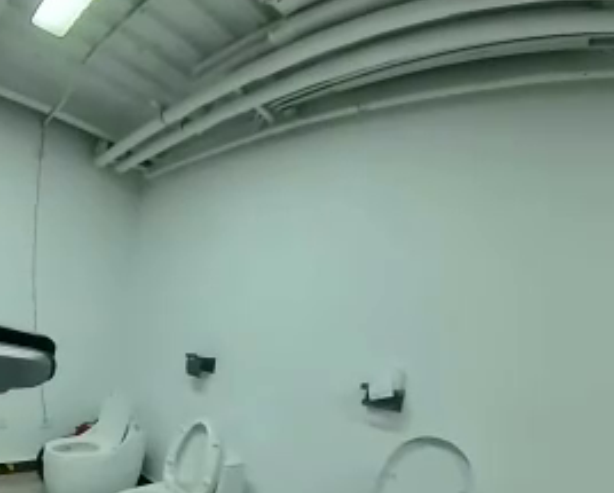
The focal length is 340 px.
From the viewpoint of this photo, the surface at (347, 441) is 145.6 centimeters away.
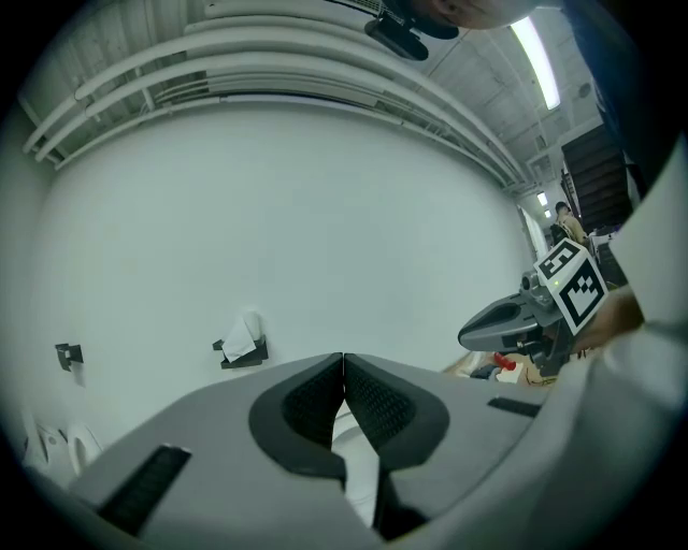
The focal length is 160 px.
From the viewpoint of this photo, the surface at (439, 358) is 81.0 centimeters away.
